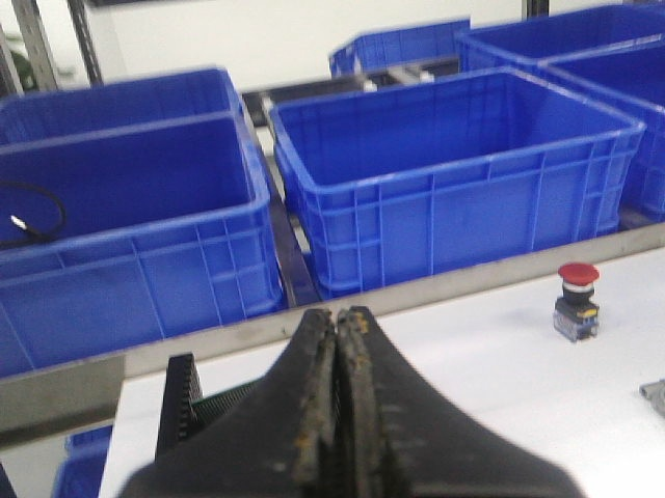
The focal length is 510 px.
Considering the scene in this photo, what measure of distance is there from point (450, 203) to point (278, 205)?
332 mm

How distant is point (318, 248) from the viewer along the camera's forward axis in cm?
61.9

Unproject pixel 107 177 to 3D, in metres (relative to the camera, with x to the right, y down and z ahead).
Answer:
(-0.343, -0.073, 0.779)

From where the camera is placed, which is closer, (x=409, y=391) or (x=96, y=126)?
(x=409, y=391)

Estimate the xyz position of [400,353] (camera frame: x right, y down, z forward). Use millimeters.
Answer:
(13, 24, 97)

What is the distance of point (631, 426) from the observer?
0.43 meters

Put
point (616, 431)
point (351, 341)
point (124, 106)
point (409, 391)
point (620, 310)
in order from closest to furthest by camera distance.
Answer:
point (409, 391) → point (351, 341) → point (616, 431) → point (620, 310) → point (124, 106)

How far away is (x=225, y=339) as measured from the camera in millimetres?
600

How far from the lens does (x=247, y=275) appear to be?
579mm

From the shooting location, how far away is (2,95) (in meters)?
1.15

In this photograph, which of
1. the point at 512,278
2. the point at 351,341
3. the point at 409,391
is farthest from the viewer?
the point at 512,278

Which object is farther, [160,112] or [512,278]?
[160,112]

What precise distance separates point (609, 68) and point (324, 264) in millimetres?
684

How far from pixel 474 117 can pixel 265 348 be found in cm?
55.2

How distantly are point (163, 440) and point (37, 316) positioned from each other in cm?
26.3

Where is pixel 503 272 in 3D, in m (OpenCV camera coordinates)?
(0.220, 0.060, 0.663)

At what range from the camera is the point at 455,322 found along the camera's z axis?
1.993ft

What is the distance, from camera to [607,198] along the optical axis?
66.2 cm

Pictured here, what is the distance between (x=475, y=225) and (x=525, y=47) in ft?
2.45

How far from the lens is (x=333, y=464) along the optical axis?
0.08 meters

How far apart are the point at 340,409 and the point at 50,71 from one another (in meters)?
1.65

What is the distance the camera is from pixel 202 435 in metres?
0.07

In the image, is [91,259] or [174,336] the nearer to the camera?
[91,259]
